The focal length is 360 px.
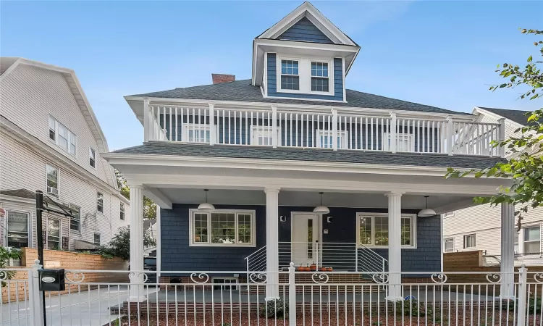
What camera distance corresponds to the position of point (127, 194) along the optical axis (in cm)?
3541

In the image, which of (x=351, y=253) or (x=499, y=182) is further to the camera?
(x=351, y=253)

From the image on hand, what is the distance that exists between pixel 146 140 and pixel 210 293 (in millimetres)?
4539

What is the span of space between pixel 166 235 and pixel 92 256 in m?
5.70

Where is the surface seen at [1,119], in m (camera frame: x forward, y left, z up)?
(11.57, 8.75, 1.40)

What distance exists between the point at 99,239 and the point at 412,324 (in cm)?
1790

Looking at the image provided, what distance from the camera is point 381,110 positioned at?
11.1 meters

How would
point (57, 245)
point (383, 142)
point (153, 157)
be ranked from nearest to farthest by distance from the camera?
point (153, 157) → point (383, 142) → point (57, 245)

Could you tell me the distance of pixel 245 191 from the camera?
948 cm

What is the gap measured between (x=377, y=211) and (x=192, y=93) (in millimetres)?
7412

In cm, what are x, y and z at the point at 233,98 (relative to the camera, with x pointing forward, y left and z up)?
(1128, 120, 205)

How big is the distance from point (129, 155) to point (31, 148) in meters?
9.09

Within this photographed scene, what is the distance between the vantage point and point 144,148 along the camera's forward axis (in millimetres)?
7680

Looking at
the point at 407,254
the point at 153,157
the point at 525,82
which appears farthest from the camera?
the point at 407,254

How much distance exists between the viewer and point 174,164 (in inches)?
290

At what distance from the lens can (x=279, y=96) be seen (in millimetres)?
11914

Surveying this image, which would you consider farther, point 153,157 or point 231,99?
point 231,99

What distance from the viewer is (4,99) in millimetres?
12219

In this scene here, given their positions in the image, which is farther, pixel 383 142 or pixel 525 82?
pixel 383 142

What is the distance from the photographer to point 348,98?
12.6 metres

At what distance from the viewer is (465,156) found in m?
9.07

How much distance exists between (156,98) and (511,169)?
860 cm

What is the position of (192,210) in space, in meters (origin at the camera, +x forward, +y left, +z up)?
(11.64, 2.56, -1.55)
